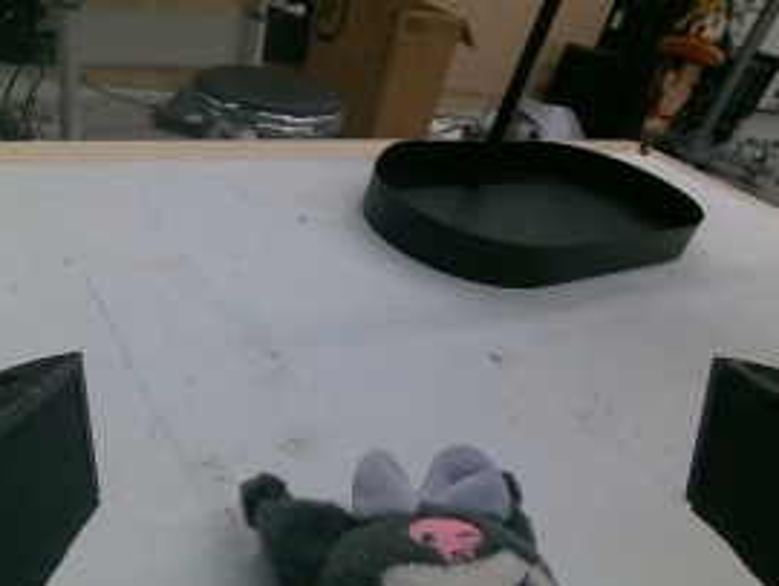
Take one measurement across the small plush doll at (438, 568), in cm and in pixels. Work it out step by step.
Real span ≈ 7.0 cm
Opposite edges: (275, 568), (546, 568)
Span in the image = 546 - 275 = 271 px
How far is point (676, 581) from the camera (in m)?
0.23
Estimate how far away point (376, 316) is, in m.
0.33
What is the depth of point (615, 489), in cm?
25.9
